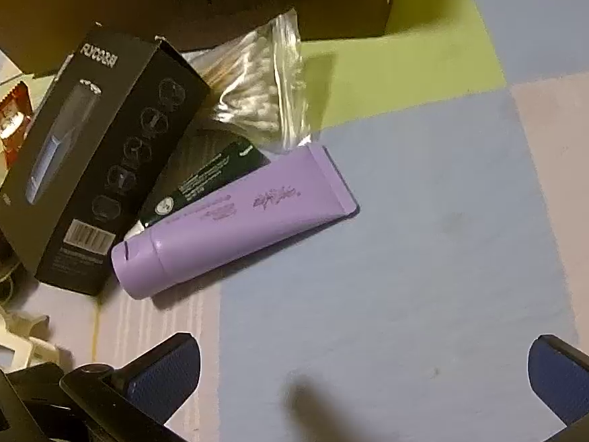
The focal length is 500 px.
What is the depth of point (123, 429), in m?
0.07
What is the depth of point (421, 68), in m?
0.25
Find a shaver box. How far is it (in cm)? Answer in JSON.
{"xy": [117, 109], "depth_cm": 20.5}
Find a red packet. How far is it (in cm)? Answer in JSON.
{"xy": [9, 121], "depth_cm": 30.0}
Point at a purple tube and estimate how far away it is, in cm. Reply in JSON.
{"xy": [296, 194], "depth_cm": 22.2}
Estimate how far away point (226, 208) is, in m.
0.22
